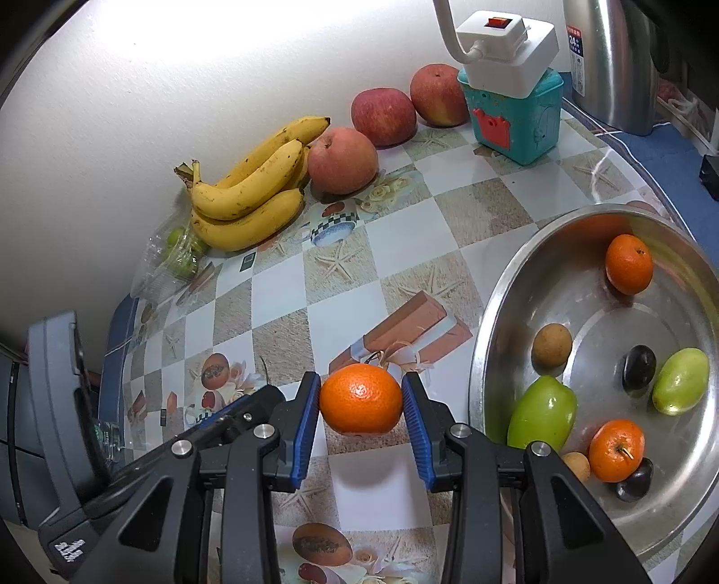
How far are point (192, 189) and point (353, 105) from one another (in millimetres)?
227

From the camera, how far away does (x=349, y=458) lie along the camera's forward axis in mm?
174

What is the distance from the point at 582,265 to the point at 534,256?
51 millimetres

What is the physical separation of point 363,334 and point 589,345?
0.164 m

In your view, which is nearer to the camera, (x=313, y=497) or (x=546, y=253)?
(x=546, y=253)

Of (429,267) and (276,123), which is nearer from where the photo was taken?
(429,267)

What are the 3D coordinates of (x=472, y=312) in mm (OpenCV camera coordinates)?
(78, 2, 175)

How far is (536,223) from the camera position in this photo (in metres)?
0.174

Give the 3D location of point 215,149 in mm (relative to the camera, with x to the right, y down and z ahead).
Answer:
(-211, -237, 320)

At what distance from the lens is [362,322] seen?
0.683ft

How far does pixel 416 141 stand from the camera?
26.9 centimetres

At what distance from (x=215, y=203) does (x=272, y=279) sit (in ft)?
0.405

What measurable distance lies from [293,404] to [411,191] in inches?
8.47

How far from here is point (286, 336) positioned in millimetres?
235

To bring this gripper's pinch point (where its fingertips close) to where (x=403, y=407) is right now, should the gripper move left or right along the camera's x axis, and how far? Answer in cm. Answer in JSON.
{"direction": "right", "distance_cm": 1.9}

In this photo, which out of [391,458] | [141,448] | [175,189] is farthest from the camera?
[175,189]

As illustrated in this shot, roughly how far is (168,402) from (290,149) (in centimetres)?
34.8

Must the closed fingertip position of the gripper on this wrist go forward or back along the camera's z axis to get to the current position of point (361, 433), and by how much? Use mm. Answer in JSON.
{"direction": "back", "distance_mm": 20}

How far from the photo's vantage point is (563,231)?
13.5cm

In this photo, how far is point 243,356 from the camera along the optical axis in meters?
0.251

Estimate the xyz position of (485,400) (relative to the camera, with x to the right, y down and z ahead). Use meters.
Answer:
(0.065, 0.047, 0.126)

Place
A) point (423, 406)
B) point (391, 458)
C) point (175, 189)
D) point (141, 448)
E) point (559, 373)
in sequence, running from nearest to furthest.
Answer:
point (423, 406)
point (559, 373)
point (391, 458)
point (141, 448)
point (175, 189)

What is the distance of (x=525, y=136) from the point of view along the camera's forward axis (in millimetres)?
166

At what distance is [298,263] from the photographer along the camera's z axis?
26.0cm

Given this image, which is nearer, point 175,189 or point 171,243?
point 175,189

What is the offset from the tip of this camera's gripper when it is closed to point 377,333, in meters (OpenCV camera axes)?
(0.013, -0.019, 0.071)

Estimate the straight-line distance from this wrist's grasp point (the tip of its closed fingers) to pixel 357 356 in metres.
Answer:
0.071
